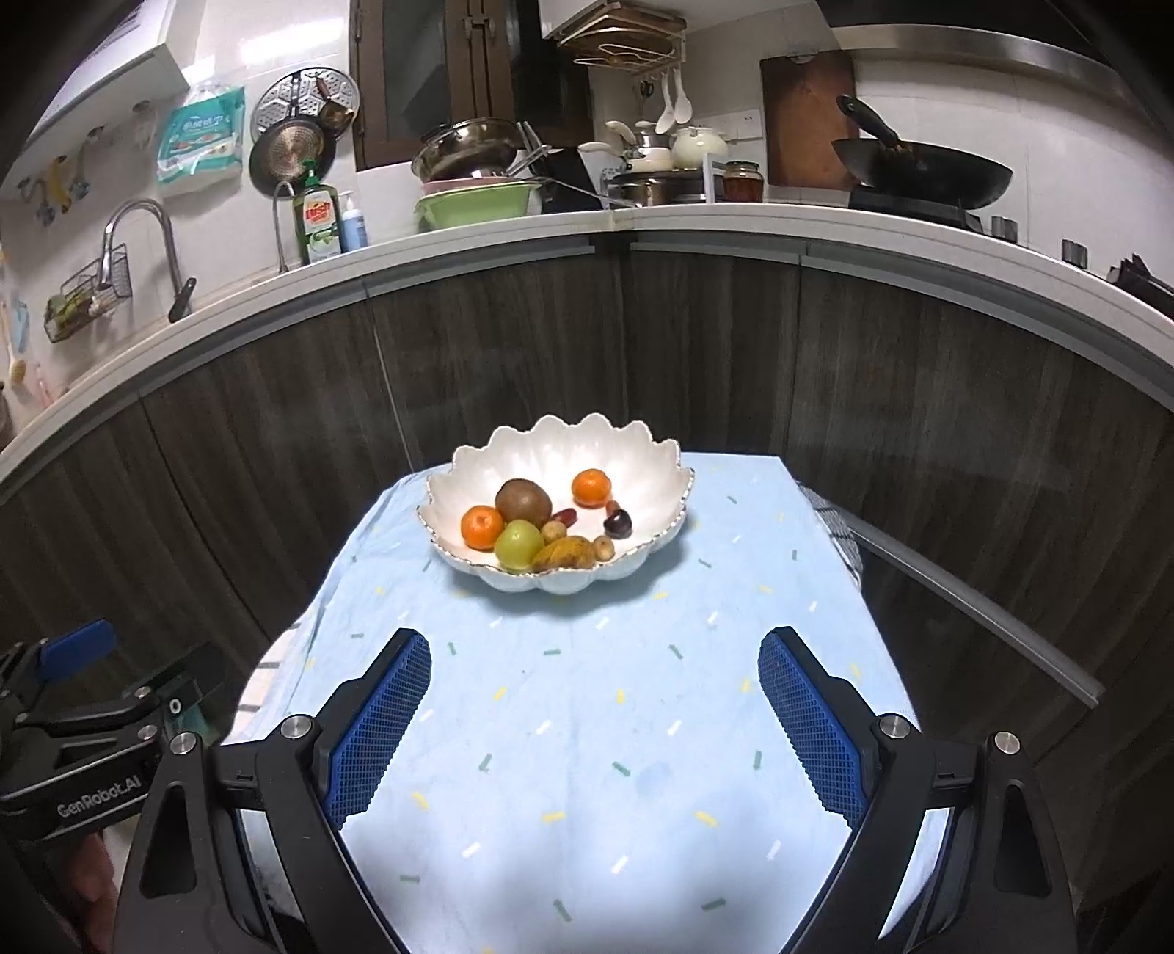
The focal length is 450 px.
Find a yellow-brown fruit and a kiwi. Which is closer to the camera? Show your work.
Yellow-brown fruit: at (562, 552), depth: about 39.1 cm
Kiwi: at (521, 500), depth: about 46.3 cm
Comparison: 39.1 < 46.3
Answer: yellow-brown fruit
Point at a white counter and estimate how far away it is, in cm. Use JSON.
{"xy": [513, 229], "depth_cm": 59.3}
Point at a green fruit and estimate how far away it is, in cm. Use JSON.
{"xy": [517, 545], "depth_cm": 41.5}
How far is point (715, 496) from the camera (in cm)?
52.6
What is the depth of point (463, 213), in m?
0.796
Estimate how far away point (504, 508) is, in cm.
46.7
